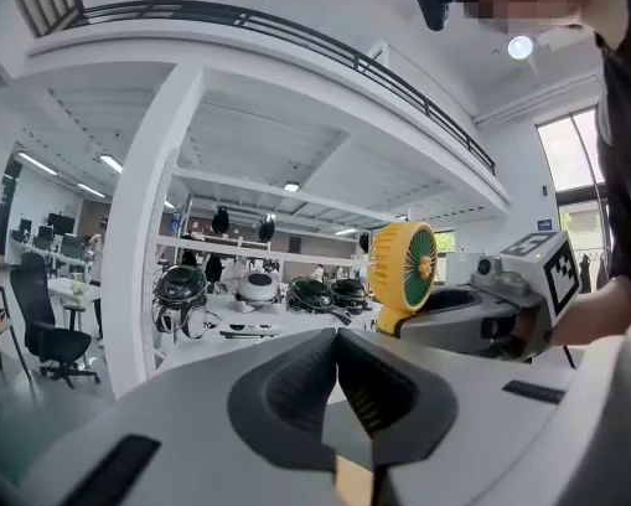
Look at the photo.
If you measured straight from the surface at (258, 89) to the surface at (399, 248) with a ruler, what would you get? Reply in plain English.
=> Taking depth into account, the surface at (258, 89) and the surface at (399, 248) are 164 centimetres apart.
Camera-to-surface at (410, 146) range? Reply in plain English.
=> The surface at (410, 146) is at a depth of 155 centimetres.
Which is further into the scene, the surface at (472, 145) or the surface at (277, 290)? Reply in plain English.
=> Given the surface at (472, 145) and the surface at (277, 290), the farther one from the lens is the surface at (472, 145).
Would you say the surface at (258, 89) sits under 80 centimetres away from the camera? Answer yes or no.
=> No.
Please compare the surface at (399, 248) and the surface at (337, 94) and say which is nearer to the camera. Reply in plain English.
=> For the surface at (399, 248) versus the surface at (337, 94), closer to the camera is the surface at (399, 248).
